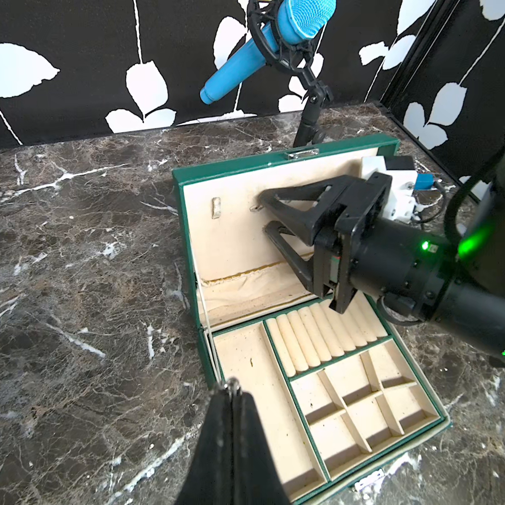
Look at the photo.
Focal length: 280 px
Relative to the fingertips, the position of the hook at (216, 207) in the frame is higher.
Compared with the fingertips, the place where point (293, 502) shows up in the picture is lower.
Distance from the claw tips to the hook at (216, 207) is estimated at 18.0 cm.
